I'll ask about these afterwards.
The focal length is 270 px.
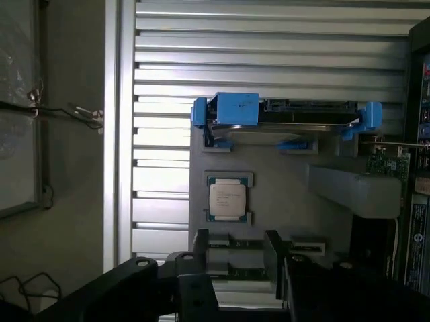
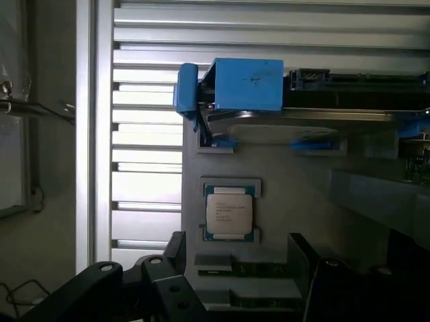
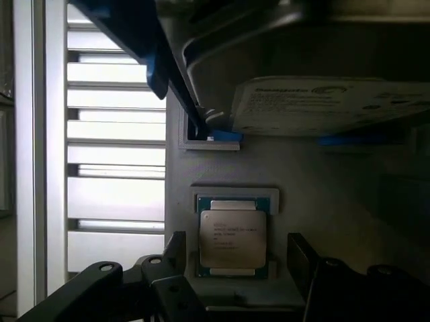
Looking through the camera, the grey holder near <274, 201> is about 6.7 inches away.
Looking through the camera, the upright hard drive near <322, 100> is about 2.9 inches away.
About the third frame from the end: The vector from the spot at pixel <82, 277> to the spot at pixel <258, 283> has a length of 45.1 inches.
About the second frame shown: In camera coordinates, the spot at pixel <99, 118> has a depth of 10.4 inches.
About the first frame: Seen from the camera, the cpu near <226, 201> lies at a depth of 12.1 inches.
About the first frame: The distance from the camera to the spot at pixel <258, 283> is 12.5 inches.
